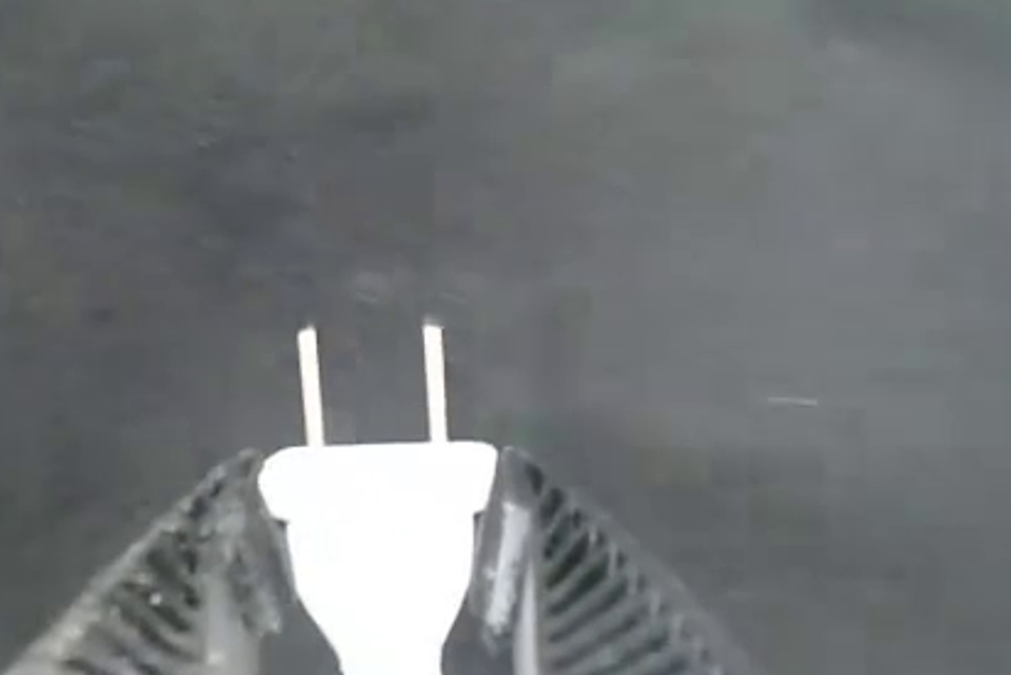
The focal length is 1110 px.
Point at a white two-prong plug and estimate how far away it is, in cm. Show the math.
Position in the image: (379, 516)
Endpoints: (288, 545), (470, 577)
Apparent span = √((470 − 288)² + (577 − 545)²) = 185 px
Real span ≈ 2.0 cm
Distance = focal length × real span ÷ apparent span = 1110 × 2.0 ÷ 185 = 12.0 cm
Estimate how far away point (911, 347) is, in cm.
14.0
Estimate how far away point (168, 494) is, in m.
0.141
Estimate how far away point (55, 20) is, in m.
0.134
